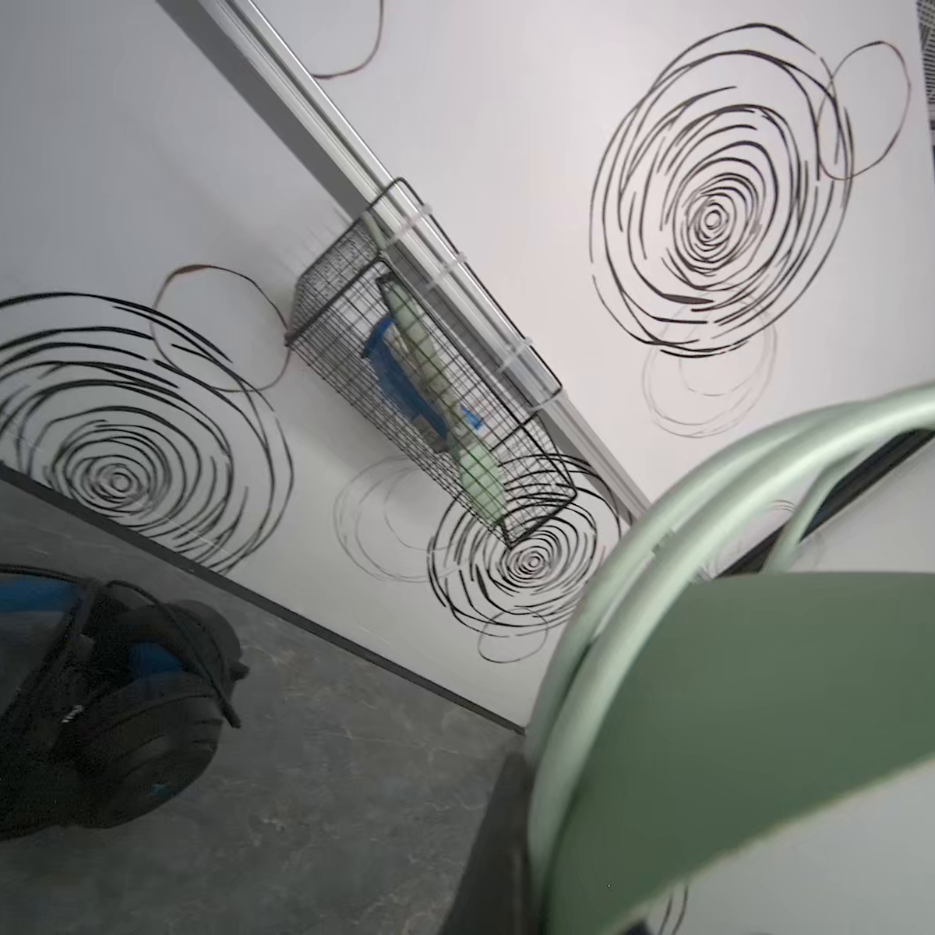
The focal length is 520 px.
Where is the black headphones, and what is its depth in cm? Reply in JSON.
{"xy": [101, 742], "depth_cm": 33.1}
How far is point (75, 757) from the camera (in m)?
0.33
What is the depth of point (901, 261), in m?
0.70
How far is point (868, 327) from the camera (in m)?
0.74
